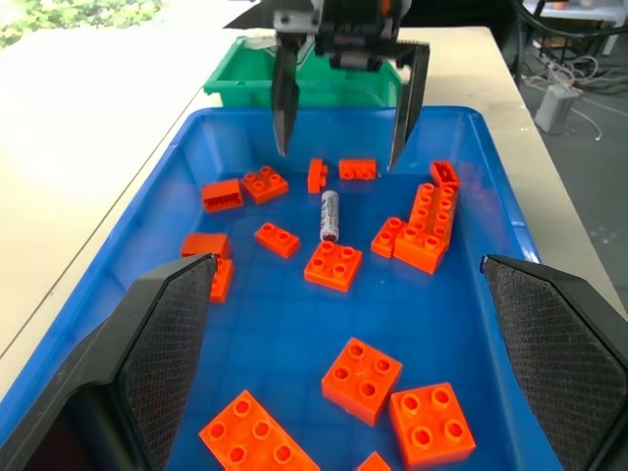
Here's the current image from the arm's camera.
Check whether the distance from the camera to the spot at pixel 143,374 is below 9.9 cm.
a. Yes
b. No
a
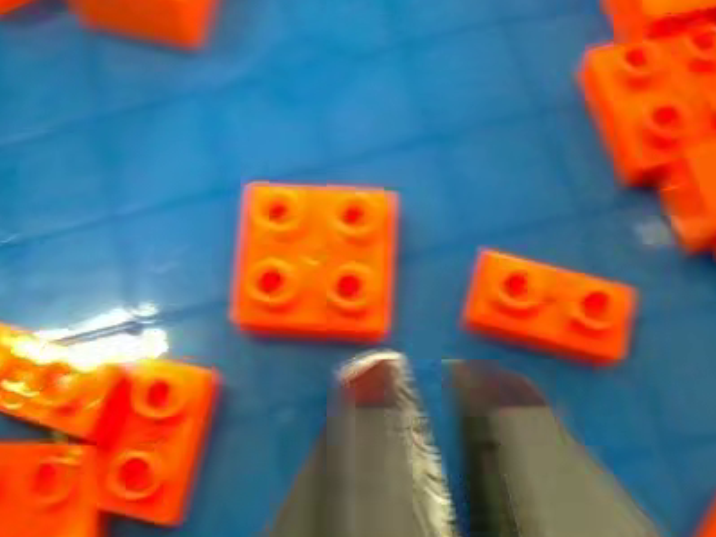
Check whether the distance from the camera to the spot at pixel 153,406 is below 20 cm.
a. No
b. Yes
b
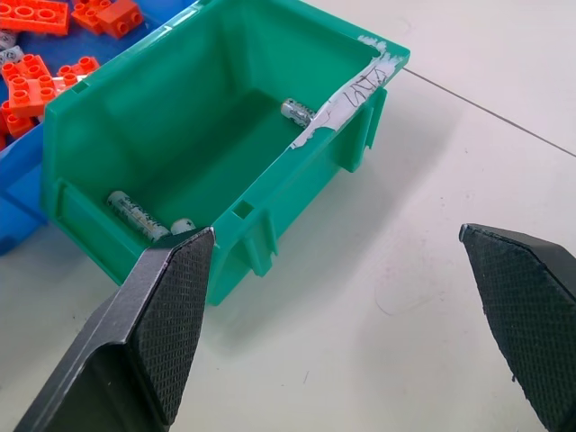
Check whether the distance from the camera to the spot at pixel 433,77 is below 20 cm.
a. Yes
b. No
b
